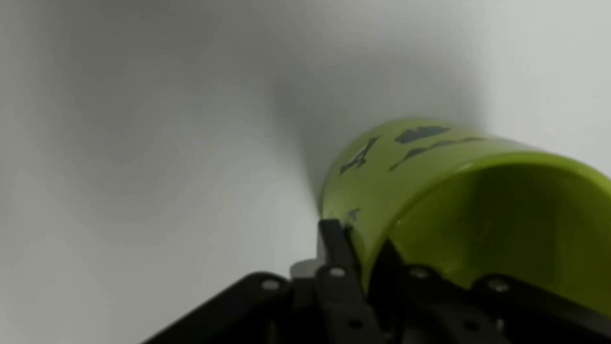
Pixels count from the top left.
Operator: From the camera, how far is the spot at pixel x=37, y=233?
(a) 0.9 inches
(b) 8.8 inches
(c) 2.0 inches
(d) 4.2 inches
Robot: (b)
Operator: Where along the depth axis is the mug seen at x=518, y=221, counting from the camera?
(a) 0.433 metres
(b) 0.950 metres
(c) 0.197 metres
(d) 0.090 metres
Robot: (c)
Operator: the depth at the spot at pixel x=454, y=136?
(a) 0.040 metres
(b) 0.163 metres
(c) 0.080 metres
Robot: (b)
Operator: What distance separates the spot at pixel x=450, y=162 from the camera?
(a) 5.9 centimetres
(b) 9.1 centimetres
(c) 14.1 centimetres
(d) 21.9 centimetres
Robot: (c)
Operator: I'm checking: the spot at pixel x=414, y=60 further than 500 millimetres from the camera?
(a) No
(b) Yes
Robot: (a)
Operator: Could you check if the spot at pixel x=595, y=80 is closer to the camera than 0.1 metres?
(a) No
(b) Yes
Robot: (a)
